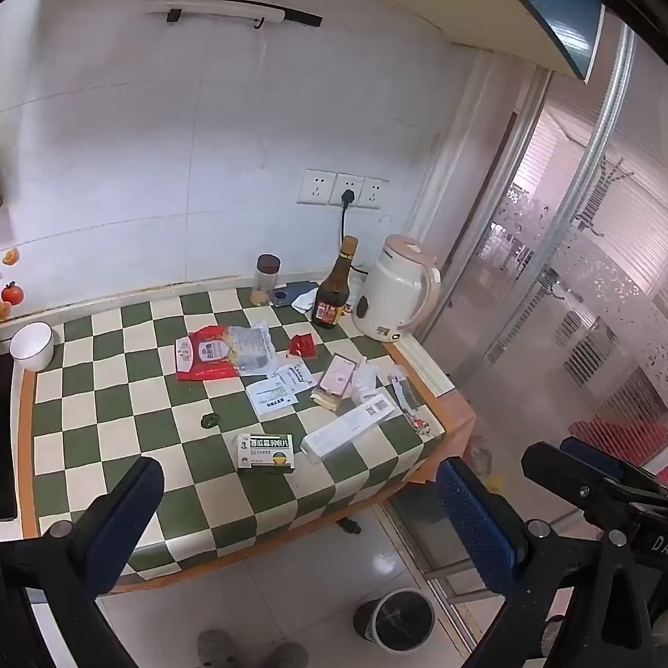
If you pull the white bowl at (31,346) toward the centre of the photo, on which side of it are you, right or left?
right
After a 90-degree clockwise rotation of the image, is the plugged-in white kettle positioned below or above the jar?
below
